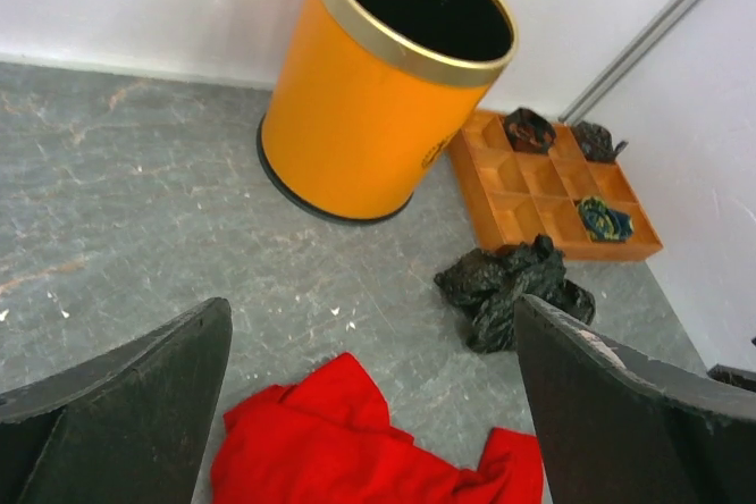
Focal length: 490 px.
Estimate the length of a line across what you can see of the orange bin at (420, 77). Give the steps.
True size ≈ 20.2 cm
Edges: (287, 55), (465, 119)
Apparent size = √((465 - 287)² + (119 - 55)²) = 189 px
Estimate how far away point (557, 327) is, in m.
0.11
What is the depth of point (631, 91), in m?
0.91
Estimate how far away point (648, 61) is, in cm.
87.7
